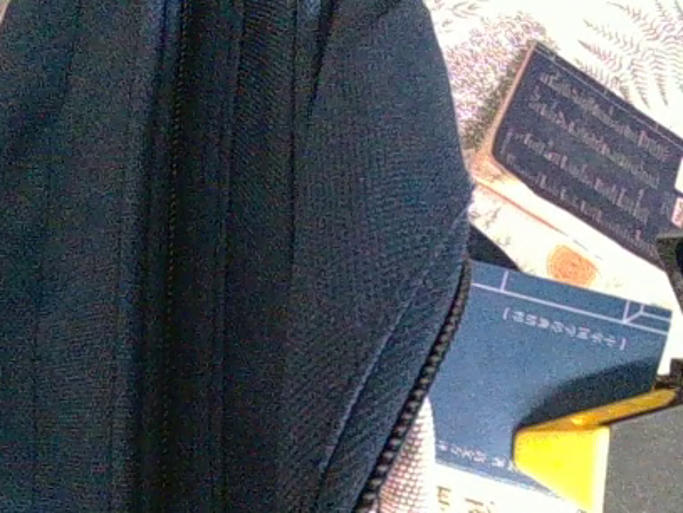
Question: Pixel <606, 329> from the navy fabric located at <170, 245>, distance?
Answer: ~20.2 cm.

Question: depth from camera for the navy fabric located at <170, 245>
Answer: ~12.5 cm.

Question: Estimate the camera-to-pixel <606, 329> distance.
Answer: ~26.8 cm.

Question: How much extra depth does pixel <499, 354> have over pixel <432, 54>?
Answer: ~16.9 cm.

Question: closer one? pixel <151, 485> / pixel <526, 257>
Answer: Pixel <151, 485>.

